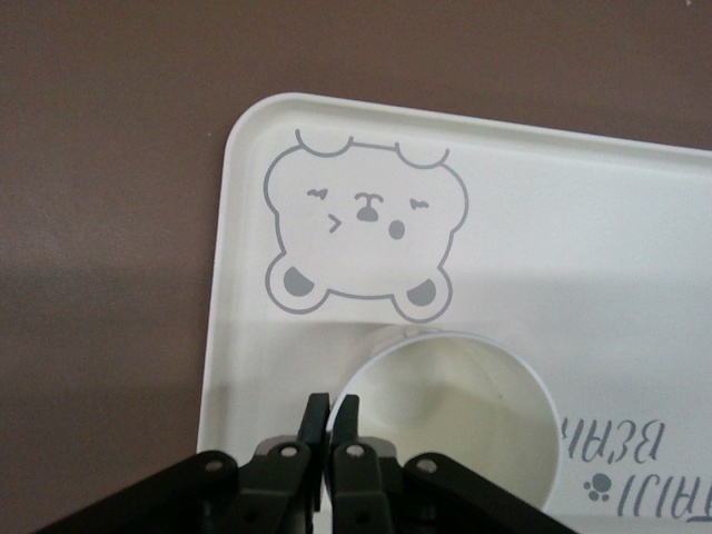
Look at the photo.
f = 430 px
1. Give the pixel coordinates of a white cup. Answer in JSON.
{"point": [451, 417]}
2. Could you tell me how far apart the surface at [620, 106] and the surface at [626, 294] really are? Measure in millimetres. A rough figure will do. Answer in JSON.
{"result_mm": 104}
